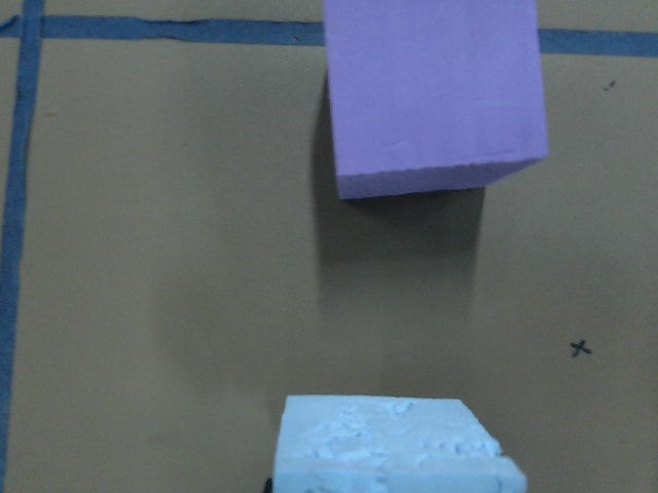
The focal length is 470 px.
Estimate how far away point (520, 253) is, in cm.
21.0
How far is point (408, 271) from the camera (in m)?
0.211
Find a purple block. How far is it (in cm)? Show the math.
Location: (437, 91)
Endpoints: (331, 99), (541, 82)
Span in the image = sqrt((541 - 331)**2 + (99 - 82)**2) = 211 px
Actual span ~ 6.5 cm
Distance from the camera = focal length * actual span / span in the image = 470 * 6.5 / 211 = 14.5 cm
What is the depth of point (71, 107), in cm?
21.3
